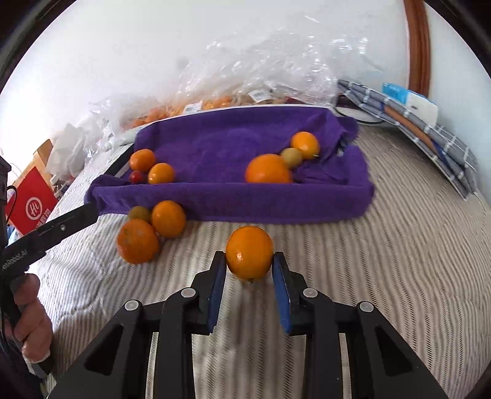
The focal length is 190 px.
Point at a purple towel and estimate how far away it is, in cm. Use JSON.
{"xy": [233, 196], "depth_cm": 15.1}
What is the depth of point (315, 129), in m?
0.248
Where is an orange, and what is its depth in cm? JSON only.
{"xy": [249, 256], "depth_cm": 10.7}
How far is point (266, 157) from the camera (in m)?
0.161
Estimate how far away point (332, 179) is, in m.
0.178
